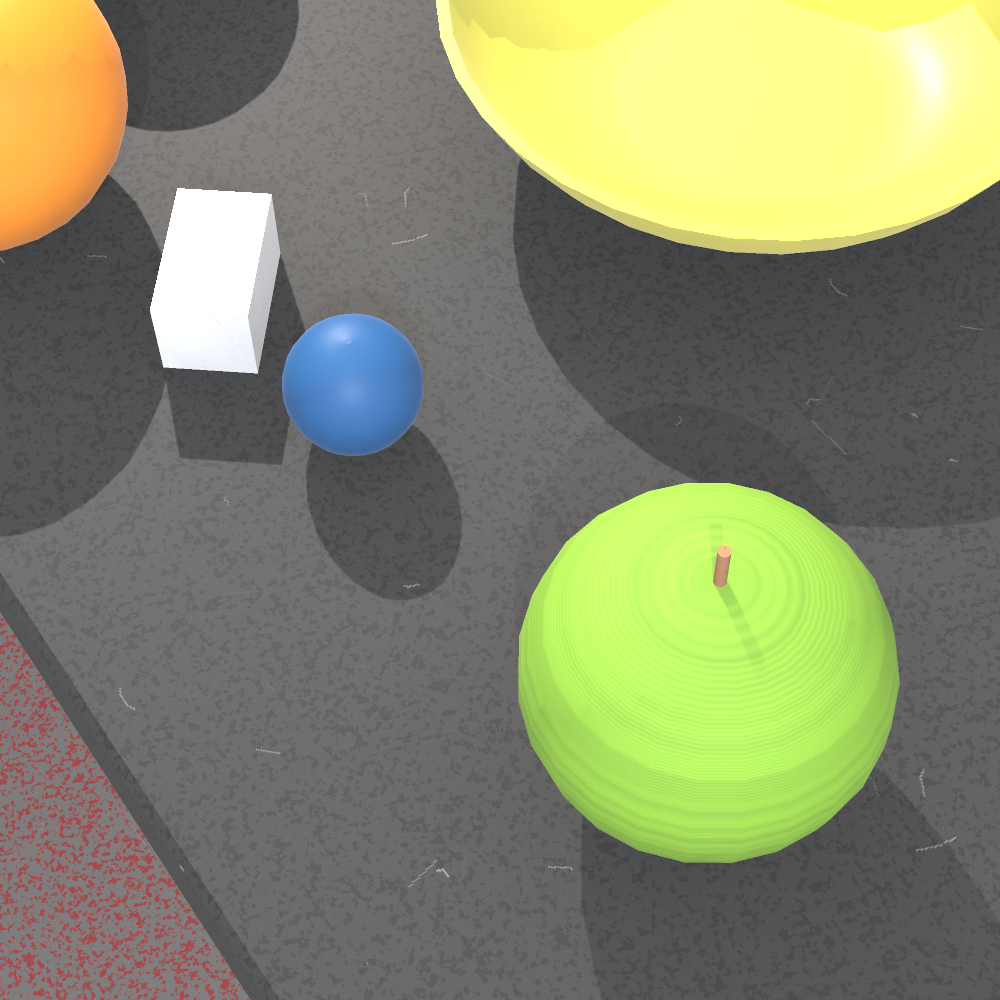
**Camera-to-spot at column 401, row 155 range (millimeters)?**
525mm

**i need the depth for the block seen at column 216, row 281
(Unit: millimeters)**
476mm

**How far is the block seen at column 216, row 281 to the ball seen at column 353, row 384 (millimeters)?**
48mm

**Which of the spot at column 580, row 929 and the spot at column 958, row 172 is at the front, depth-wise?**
The spot at column 580, row 929

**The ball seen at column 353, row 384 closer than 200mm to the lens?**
No

